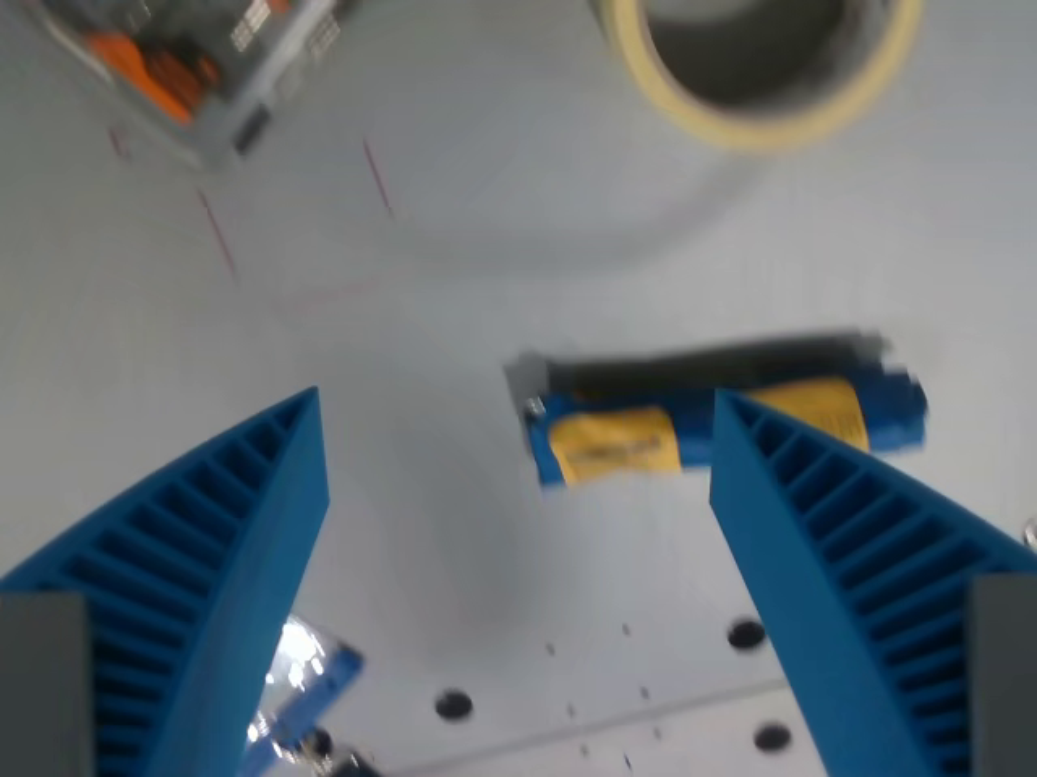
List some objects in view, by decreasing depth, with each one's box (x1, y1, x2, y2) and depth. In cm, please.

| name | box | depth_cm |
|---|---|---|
| blue and yellow tube | [527, 367, 927, 486] | 38.2 |
| clear plastic box | [24, 0, 356, 168] | 34.2 |
| masking tape roll | [598, 0, 924, 152] | 31.8 |

